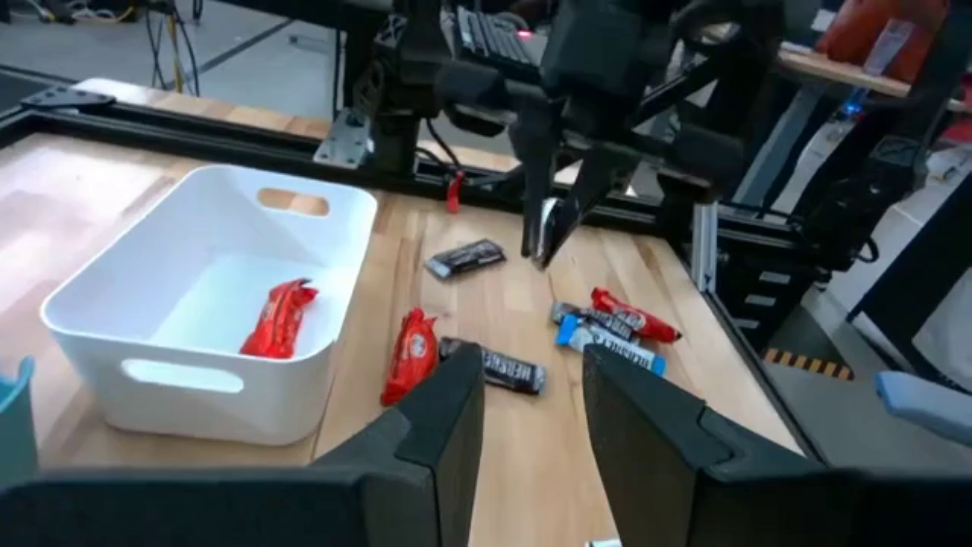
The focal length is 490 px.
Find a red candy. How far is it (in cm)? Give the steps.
Pixel: (271, 339)
Edge pixels: (263, 310), (299, 328)
Span in pixels = sqrt((299 - 263)^2 + (328 - 310)^2) = 40 px
Actual span ≈ 2.7 cm
Depth = focal length * actual span / span in pixels = 490 * 2.7 / 40 = 33.1 cm
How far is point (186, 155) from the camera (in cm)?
53.3
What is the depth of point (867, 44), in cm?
181.5
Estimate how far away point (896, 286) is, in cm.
209.5
